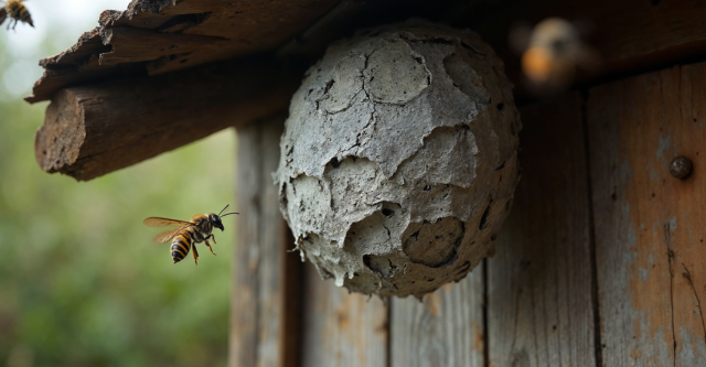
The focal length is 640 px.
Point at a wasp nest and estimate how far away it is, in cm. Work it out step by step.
Location: (400, 158)
Edge pixels: (361, 292), (438, 25)
Apparent size = sqrt((438 - 361)^2 + (292 - 25)^2) = 278 px
Actual size ≈ 17.5 cm
Distance = focal length * actual size / apparent size = 640 * 17.5 / 278 = 40.3 cm
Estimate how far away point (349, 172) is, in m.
0.400
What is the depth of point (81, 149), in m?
0.432
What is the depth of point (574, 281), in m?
0.456
